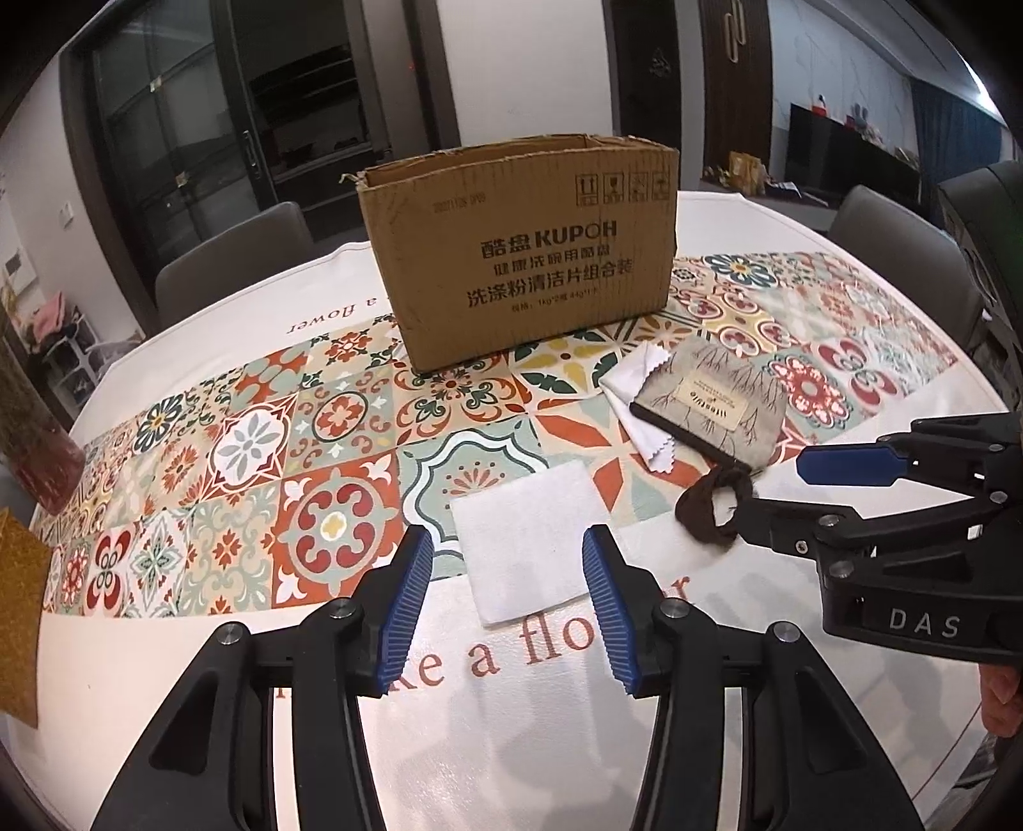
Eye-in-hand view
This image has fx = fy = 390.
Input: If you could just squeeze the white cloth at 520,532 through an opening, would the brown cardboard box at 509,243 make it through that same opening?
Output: no
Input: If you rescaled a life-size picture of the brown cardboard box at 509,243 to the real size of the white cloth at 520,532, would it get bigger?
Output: no
